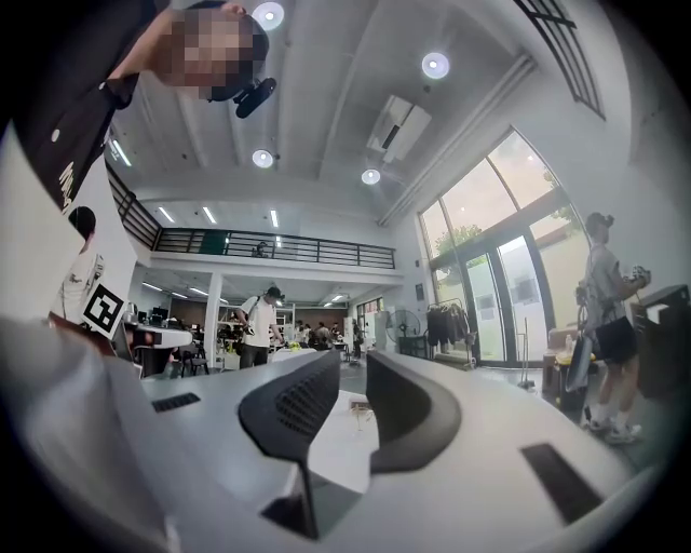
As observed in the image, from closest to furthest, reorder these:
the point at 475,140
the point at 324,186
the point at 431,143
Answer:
the point at 475,140 < the point at 431,143 < the point at 324,186

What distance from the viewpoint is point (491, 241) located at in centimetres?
269.4

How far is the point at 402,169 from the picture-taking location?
4.58 meters

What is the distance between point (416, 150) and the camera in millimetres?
3922

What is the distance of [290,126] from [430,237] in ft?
17.14

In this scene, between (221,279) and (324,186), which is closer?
(221,279)

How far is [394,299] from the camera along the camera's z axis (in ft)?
17.91

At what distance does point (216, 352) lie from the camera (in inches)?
132.40

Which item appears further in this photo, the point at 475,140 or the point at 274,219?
the point at 274,219

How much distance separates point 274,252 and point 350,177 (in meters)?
3.62

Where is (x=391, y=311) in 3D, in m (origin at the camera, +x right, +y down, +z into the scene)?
(1.355, 1.270, 5.090)

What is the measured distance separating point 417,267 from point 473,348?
2556mm

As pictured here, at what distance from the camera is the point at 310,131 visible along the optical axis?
3799mm

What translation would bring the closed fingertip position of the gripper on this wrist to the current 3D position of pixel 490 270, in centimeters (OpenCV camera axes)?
(293.6, -9.0, 264.7)

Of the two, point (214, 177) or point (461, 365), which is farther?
point (214, 177)

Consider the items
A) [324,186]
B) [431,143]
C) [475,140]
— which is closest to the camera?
[475,140]

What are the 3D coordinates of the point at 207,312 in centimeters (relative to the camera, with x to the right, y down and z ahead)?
(-356.4, 101.6, 327.2)

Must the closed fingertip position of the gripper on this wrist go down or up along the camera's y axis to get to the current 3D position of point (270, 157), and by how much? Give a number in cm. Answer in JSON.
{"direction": "up", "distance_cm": 290.9}

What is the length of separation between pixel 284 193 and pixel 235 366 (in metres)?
5.64

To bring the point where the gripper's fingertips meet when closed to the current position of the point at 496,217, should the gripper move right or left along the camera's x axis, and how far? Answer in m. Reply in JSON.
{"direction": "right", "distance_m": 3.040}

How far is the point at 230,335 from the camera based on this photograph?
3.42 metres

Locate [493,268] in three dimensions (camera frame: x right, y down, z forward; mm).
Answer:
(2956, -81, 2686)

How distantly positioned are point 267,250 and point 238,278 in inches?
47.80

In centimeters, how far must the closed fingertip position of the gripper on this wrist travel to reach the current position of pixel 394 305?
566.3

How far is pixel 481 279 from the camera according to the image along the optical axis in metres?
2.96

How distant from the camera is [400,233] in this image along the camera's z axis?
17.818ft

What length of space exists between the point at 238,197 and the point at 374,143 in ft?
15.12
